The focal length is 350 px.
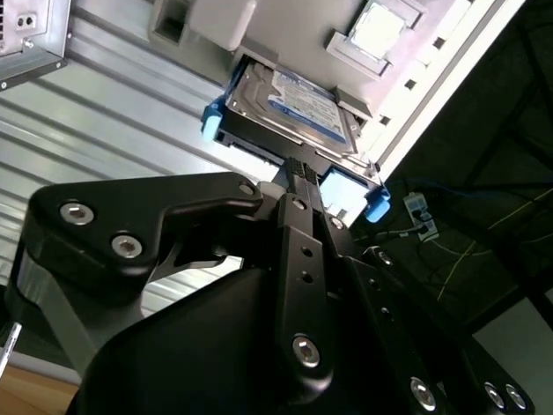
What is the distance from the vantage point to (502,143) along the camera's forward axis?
118.6 cm

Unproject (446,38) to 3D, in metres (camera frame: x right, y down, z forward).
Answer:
(0.147, -0.147, 0.300)

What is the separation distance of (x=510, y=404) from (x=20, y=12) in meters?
0.363

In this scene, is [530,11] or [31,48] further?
[530,11]

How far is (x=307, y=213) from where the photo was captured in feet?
0.410

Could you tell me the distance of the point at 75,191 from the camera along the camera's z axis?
0.253ft

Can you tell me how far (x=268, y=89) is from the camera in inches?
9.29

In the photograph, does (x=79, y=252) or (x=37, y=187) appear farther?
(x=37, y=187)

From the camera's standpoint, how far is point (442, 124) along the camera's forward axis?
116.9 cm

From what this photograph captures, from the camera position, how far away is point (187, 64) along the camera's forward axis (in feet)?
1.050

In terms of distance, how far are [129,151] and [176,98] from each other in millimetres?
85

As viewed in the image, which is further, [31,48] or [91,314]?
[31,48]

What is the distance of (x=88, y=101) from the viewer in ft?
1.138

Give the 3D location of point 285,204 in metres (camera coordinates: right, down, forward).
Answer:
(0.003, -0.001, 0.119)

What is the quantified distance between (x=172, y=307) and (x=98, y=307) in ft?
0.048

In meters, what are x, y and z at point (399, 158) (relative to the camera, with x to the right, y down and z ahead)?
(0.129, -0.052, 0.365)

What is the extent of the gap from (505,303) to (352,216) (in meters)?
1.573

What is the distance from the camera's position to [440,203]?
1.327 meters

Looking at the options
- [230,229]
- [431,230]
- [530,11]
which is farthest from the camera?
[431,230]

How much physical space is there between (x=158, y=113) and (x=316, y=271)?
0.312 metres

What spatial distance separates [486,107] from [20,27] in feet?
4.089

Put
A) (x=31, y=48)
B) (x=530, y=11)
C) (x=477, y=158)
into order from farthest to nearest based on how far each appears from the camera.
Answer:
(x=477, y=158) > (x=530, y=11) > (x=31, y=48)

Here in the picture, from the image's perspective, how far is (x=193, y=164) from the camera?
381mm
